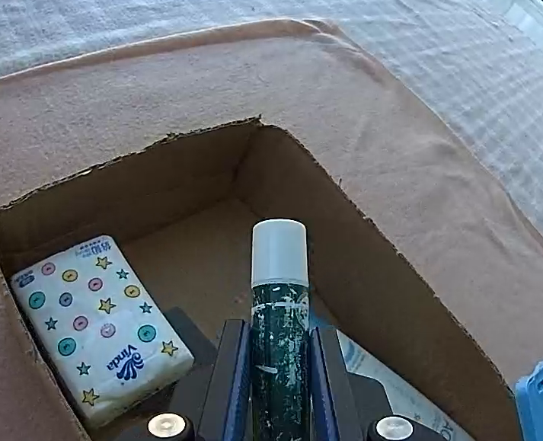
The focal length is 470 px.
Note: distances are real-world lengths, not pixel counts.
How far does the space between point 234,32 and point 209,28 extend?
2.5cm

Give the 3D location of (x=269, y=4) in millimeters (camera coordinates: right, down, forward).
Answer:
(-2, -245, 495)

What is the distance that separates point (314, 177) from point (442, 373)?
0.428 feet

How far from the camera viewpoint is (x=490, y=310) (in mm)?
333

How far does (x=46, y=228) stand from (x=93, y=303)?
43mm

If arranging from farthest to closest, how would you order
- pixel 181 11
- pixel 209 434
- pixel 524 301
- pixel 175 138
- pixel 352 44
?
1. pixel 352 44
2. pixel 181 11
3. pixel 524 301
4. pixel 175 138
5. pixel 209 434

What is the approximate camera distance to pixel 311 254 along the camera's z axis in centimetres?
27.5

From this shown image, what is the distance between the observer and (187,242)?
0.267 metres

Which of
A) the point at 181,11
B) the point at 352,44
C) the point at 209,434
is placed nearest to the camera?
the point at 209,434

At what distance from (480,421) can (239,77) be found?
31.7 centimetres

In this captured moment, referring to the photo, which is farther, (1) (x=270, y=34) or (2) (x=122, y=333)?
(1) (x=270, y=34)

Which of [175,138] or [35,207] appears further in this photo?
[175,138]

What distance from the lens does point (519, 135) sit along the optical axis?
1.782 feet

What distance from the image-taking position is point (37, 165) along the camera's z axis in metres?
0.265

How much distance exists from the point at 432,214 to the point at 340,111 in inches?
4.80

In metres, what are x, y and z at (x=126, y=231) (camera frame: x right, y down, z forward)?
(-0.078, 0.006, 0.245)

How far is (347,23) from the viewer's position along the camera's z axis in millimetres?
537

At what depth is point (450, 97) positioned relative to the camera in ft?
1.708

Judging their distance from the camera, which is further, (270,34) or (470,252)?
(270,34)

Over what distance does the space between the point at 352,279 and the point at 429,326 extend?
0.167 ft

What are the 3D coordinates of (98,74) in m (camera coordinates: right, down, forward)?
(-0.132, -0.110, 0.327)

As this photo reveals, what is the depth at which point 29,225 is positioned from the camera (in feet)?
0.623

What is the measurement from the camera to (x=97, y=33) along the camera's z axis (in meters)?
0.361
